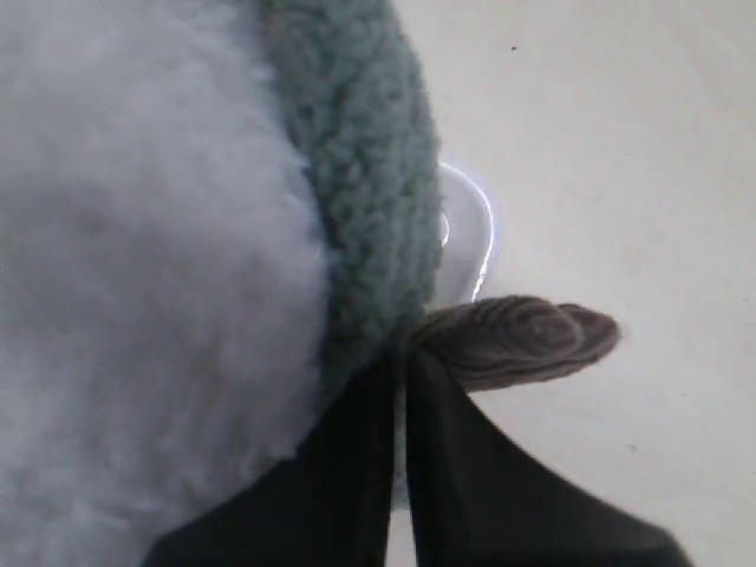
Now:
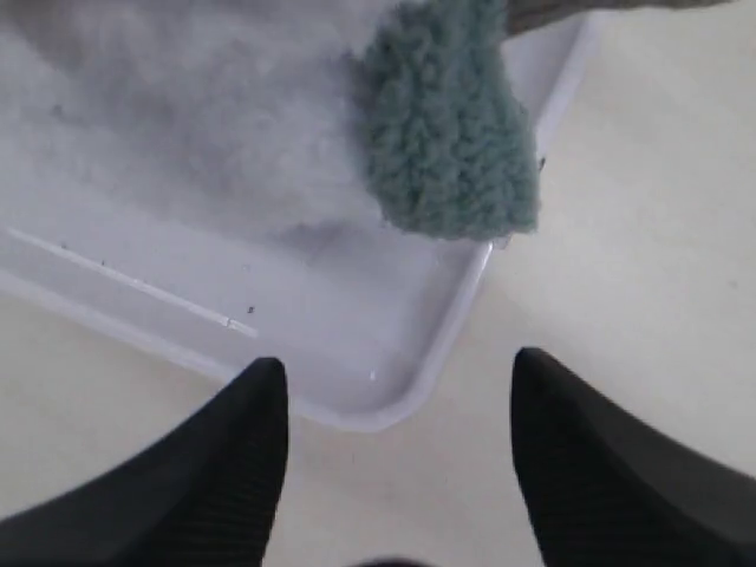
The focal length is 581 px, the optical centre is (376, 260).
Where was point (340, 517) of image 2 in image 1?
out of view
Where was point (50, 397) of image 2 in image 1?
out of view
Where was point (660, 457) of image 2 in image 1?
on the gripper
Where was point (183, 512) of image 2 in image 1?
on the gripper
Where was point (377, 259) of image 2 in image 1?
hidden
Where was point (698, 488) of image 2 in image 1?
on the gripper
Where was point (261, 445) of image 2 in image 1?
on the gripper
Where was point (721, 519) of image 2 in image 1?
on the gripper
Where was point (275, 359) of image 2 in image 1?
on the gripper
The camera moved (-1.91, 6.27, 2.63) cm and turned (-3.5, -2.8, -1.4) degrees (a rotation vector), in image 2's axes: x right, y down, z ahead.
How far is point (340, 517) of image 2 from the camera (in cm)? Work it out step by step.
Match in image 1: out of view, so can't triangulate
Depth by eye ≈ 24.2 cm
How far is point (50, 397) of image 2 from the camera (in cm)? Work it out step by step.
Match in image 1: out of view, so can't triangulate
Depth by eye ≈ 22.8 cm
